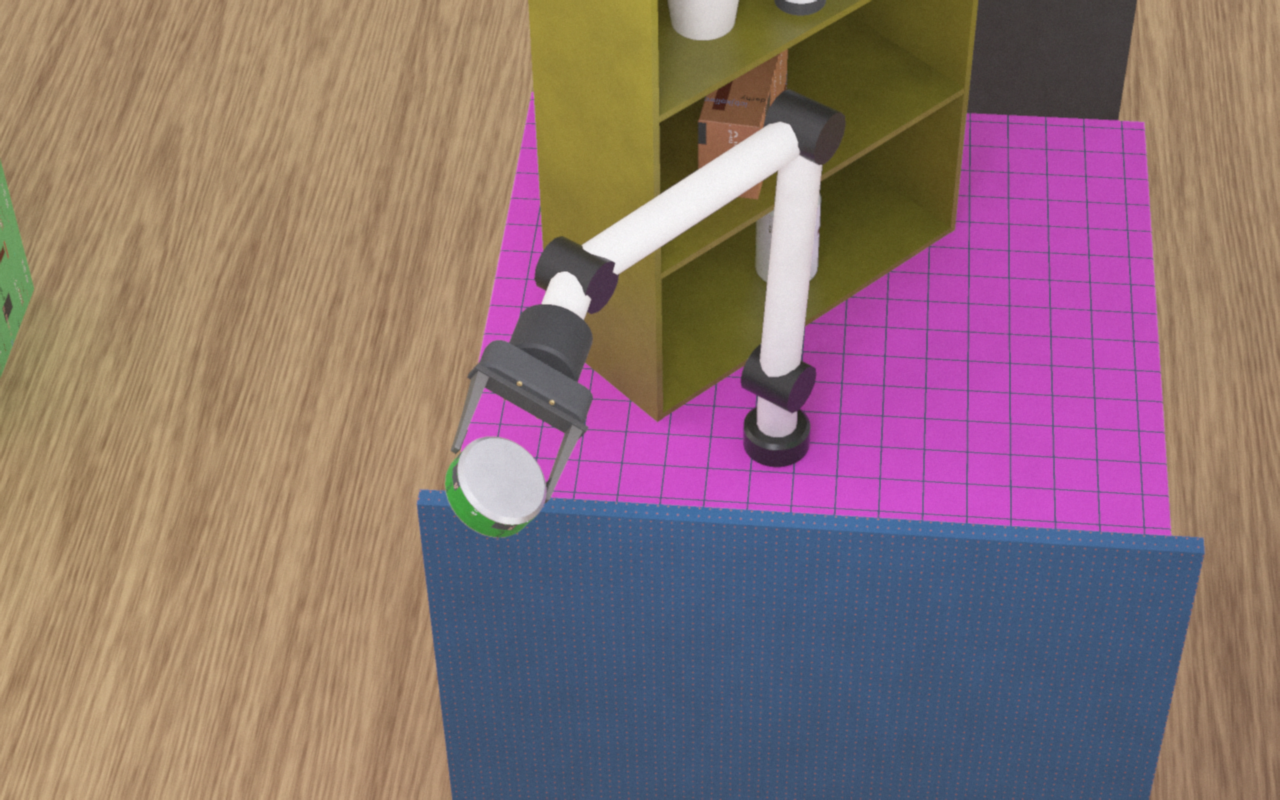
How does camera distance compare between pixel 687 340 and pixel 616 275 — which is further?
pixel 687 340

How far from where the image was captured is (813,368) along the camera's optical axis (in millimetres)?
2603

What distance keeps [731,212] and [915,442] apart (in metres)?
0.318

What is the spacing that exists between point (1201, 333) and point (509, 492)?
2.118m

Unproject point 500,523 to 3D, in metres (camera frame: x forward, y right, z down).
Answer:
(2.157, -0.119, 0.106)

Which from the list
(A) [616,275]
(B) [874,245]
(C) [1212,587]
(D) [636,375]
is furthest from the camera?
(C) [1212,587]

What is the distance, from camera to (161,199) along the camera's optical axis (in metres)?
4.286

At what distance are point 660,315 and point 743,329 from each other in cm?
21.7

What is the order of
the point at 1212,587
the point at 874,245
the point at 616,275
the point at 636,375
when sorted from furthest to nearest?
the point at 1212,587
the point at 874,245
the point at 636,375
the point at 616,275

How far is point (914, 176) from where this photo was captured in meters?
2.914

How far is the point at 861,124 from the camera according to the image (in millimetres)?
2720

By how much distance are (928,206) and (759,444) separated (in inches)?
17.32

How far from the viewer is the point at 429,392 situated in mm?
3960

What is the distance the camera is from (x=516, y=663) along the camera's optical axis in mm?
2655

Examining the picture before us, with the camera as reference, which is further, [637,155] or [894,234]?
[894,234]

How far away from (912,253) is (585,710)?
64.8 cm

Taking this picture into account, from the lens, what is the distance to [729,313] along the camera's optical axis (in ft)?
9.244

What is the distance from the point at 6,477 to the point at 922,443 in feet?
5.650

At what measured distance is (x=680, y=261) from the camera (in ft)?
8.449

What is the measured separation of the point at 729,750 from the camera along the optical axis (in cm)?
273.1

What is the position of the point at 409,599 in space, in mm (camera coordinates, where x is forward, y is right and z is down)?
(3670, -336, 291)

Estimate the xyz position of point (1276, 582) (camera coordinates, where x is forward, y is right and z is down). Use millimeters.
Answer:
(3667, 926, 266)
